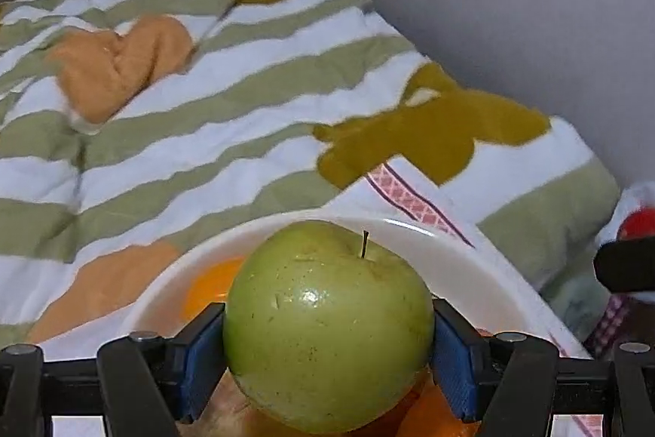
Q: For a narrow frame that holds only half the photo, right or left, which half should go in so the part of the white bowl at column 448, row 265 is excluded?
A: left
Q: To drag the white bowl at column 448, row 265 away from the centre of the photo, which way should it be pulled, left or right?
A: right
